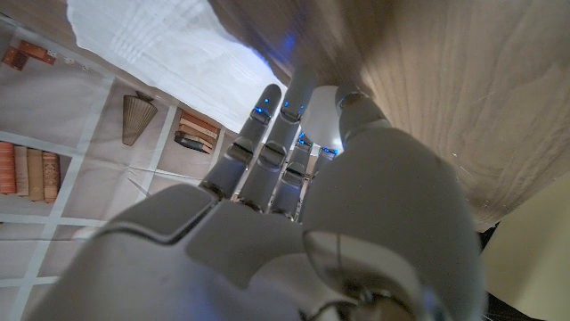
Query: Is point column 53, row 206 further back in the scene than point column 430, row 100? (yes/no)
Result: Yes.
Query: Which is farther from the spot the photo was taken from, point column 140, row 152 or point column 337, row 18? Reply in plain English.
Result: point column 140, row 152
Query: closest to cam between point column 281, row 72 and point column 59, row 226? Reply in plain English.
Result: It looks like point column 281, row 72 is nearer.
